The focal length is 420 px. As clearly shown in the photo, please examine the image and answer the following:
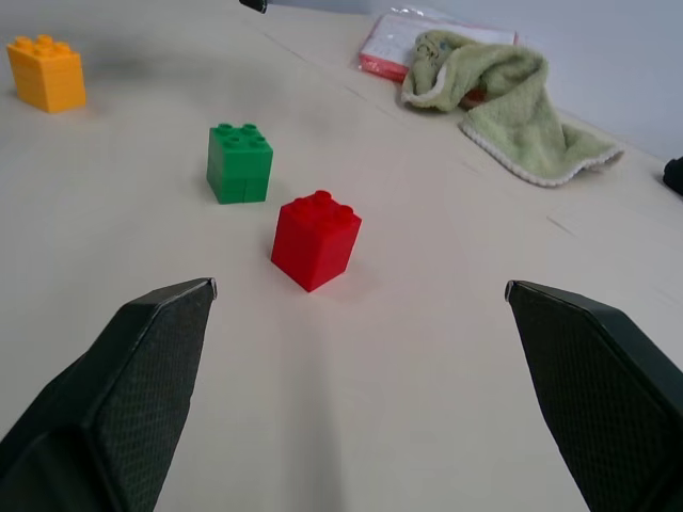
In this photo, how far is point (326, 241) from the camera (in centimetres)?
20.6

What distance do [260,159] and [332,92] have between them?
25.9 centimetres

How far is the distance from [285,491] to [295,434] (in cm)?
2.1

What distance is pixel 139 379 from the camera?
0.063 metres

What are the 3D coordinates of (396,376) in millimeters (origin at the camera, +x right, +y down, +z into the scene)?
(27, 55, 195)

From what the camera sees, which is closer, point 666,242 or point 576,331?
point 576,331

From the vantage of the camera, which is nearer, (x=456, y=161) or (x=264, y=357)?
(x=264, y=357)

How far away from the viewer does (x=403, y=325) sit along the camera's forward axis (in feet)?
0.729

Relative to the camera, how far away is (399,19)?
0.678 meters

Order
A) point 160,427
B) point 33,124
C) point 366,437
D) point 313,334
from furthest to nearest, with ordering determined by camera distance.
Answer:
point 33,124 → point 313,334 → point 366,437 → point 160,427

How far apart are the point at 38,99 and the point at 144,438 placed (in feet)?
1.066

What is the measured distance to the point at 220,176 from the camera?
256 mm

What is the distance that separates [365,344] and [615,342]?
0.147 meters

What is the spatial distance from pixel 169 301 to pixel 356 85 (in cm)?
50.2

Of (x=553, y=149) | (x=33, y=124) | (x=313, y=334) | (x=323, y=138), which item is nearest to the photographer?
(x=313, y=334)

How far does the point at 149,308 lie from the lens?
7.0 centimetres

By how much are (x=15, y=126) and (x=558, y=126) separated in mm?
547

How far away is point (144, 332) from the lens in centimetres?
6.6

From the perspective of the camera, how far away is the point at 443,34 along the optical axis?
0.563m

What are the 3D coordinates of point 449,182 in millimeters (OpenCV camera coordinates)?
(100, -65, 377)

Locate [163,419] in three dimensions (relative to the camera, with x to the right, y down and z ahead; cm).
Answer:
(-3.0, 2.8, 7.1)

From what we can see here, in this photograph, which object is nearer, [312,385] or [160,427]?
[160,427]

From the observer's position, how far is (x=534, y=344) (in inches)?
3.49
